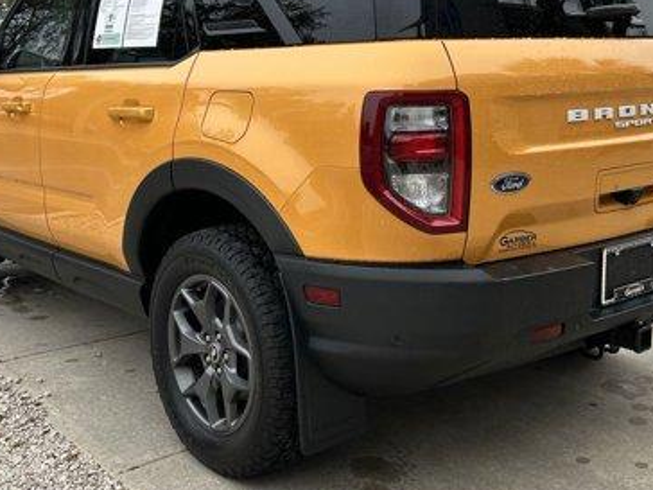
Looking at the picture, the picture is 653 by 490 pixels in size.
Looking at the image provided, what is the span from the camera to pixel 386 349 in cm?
246

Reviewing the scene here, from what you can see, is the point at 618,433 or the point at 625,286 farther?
the point at 618,433

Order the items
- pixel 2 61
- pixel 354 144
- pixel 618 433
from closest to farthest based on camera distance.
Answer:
pixel 354 144
pixel 618 433
pixel 2 61

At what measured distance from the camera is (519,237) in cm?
253

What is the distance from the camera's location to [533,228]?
256cm

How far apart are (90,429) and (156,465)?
1.29 feet

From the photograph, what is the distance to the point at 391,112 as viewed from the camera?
2321 millimetres

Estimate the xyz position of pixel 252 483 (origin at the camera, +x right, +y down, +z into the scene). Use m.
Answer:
(-0.25, 0.79, 3.00)

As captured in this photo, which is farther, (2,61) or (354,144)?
(2,61)

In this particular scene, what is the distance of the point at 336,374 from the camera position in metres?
2.60

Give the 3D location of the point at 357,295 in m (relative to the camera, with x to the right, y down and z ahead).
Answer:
(0.09, 0.14, 2.44)

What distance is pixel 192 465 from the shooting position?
3.12 m

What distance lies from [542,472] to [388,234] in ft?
3.97

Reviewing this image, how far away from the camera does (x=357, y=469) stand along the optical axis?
3115mm

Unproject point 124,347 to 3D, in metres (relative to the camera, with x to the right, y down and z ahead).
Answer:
(-0.95, 0.48, 4.20)

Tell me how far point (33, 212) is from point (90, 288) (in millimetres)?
523

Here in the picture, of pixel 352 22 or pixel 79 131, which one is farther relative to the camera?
pixel 79 131

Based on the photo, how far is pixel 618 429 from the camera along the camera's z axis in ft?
11.2

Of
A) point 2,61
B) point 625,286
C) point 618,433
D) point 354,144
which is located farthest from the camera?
point 2,61

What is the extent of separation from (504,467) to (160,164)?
5.18 feet

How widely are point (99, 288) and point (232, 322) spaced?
3.17 ft

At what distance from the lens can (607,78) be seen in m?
2.68

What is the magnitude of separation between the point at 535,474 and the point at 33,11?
118 inches
